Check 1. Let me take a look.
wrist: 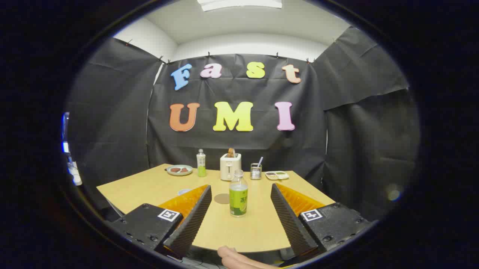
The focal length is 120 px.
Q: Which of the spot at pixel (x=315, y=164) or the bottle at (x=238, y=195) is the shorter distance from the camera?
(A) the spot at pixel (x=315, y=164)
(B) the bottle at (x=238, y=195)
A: (B) the bottle at (x=238, y=195)
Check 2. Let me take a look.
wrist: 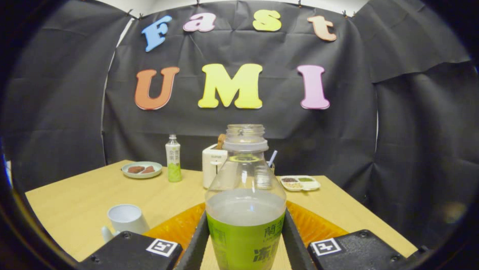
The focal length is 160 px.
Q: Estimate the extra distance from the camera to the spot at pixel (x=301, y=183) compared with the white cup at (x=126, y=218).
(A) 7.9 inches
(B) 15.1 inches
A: (B) 15.1 inches
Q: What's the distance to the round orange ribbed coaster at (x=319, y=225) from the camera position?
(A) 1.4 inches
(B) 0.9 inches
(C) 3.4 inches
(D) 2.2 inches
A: (C) 3.4 inches
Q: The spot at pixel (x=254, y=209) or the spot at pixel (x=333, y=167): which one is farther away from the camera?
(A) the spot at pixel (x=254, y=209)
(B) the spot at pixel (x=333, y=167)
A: (B) the spot at pixel (x=333, y=167)
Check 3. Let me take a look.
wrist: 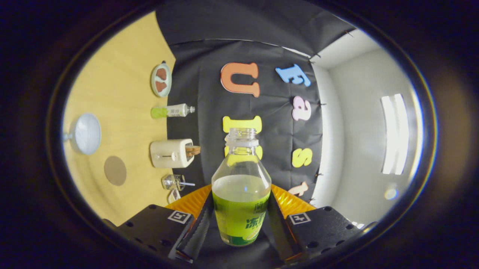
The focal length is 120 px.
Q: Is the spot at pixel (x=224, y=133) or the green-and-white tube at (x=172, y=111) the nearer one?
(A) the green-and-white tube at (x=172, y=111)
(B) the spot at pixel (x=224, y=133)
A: (A) the green-and-white tube at (x=172, y=111)
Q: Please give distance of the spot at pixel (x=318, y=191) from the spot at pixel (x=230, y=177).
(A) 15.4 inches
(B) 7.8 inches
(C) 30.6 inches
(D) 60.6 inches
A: (D) 60.6 inches
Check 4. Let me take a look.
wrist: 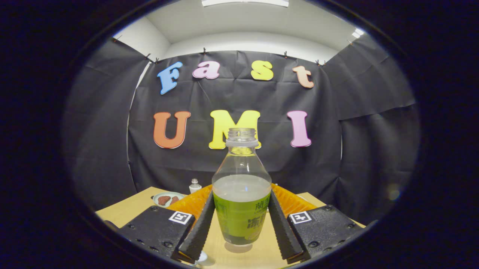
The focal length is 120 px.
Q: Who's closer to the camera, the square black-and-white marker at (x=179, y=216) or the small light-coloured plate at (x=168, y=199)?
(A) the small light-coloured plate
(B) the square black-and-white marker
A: (B) the square black-and-white marker
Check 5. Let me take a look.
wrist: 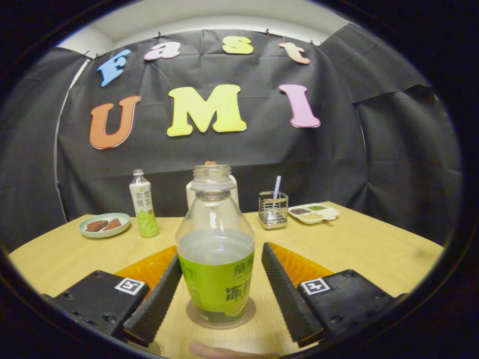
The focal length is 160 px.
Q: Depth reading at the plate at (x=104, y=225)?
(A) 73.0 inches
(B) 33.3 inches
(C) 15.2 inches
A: (C) 15.2 inches
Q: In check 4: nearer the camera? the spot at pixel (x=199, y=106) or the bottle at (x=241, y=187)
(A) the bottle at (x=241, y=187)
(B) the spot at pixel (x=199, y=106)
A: (A) the bottle at (x=241, y=187)
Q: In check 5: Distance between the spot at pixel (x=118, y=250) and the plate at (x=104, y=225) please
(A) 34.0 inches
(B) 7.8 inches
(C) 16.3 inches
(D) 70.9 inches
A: (B) 7.8 inches
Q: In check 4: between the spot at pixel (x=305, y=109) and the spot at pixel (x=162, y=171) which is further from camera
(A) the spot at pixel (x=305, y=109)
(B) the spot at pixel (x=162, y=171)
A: (A) the spot at pixel (x=305, y=109)
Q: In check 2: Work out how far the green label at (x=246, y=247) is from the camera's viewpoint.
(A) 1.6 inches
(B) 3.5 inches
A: (B) 3.5 inches
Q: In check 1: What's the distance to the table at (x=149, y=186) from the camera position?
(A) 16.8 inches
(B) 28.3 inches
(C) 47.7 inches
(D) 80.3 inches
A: (A) 16.8 inches
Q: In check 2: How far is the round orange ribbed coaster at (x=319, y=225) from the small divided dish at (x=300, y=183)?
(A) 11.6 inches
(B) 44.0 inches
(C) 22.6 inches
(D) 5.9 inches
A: (C) 22.6 inches
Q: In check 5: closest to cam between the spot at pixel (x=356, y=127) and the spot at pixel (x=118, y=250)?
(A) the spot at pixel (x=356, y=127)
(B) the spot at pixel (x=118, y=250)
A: (B) the spot at pixel (x=118, y=250)
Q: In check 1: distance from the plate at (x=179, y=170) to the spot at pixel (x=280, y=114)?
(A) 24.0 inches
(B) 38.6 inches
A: (B) 38.6 inches
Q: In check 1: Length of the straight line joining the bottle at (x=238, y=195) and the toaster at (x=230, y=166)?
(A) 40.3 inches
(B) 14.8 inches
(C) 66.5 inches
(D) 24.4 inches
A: (B) 14.8 inches
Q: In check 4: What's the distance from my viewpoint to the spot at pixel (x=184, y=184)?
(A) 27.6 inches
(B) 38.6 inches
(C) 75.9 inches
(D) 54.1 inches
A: (A) 27.6 inches
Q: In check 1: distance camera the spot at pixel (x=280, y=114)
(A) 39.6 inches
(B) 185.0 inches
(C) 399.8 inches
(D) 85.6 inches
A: (A) 39.6 inches
